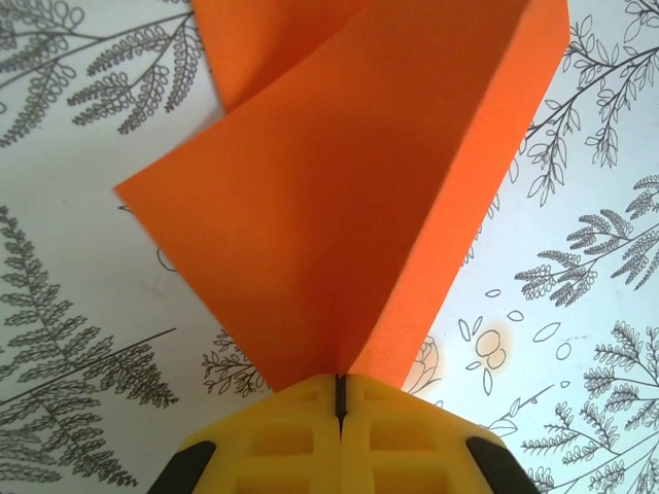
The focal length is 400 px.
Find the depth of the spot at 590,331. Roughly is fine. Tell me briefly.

Estimated at 13 centimetres.

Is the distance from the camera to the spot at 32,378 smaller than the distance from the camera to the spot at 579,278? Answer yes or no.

yes

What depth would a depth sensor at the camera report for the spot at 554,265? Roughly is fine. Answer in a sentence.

The spot at 554,265 sits about 12 centimetres away.

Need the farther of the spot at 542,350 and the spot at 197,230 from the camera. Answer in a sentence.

I'd go with the spot at 542,350.

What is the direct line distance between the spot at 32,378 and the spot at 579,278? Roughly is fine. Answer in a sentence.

It's about 14 centimetres.

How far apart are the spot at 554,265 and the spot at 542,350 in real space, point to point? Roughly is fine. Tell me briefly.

Best guess: 3 centimetres.

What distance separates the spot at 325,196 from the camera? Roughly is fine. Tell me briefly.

Somewhere near 9 centimetres.

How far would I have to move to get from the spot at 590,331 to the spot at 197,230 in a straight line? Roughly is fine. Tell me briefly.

Just about 13 centimetres.

